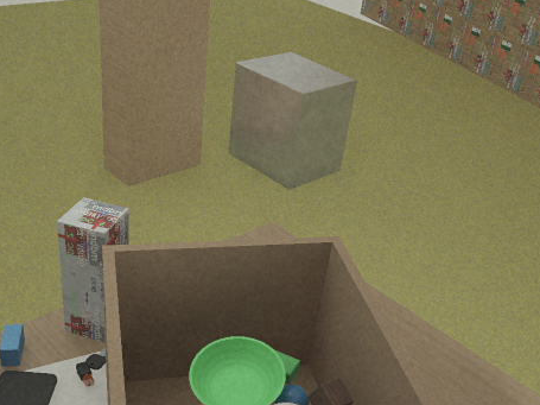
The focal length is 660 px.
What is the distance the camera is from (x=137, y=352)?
2.841 feet

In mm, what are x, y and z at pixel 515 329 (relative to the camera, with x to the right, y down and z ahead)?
(892, 461, 2357)

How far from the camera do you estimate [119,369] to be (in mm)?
615

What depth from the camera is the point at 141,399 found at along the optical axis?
865 mm

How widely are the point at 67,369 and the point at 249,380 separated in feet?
0.989

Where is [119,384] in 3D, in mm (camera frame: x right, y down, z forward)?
(-138, 167, 600)

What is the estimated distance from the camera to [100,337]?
3.124 ft

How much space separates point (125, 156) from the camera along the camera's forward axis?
287.3cm

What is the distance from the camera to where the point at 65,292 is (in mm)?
928

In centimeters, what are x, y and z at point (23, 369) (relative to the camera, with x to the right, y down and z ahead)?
(-33.6, 22.8, 89.3)

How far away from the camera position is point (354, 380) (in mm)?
784

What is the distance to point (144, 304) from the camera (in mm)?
828

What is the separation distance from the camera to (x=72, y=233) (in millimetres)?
873
